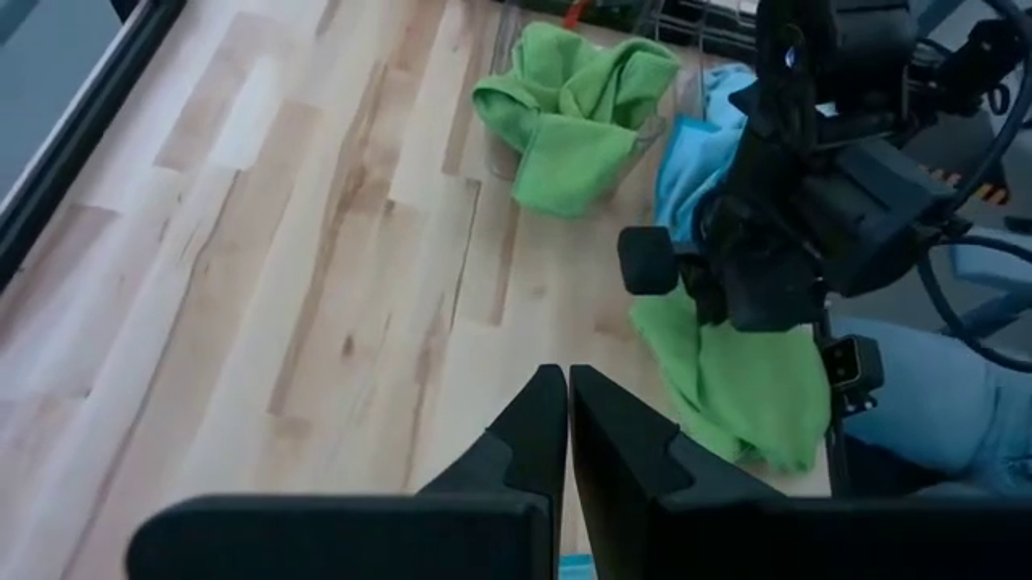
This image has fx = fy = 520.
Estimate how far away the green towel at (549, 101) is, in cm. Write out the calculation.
Actual size ≈ 12.8 cm
Endpoints: (502, 75), (633, 148)
Size in pixels = √((633 − 502)² + (148 − 75)²) = 150 px
Depth = focal length × actual size ÷ size in pixels = 520 × 12.8 ÷ 150 = 44.4 cm
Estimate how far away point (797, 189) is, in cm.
31.6
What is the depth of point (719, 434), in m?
0.442
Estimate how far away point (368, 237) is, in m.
0.493
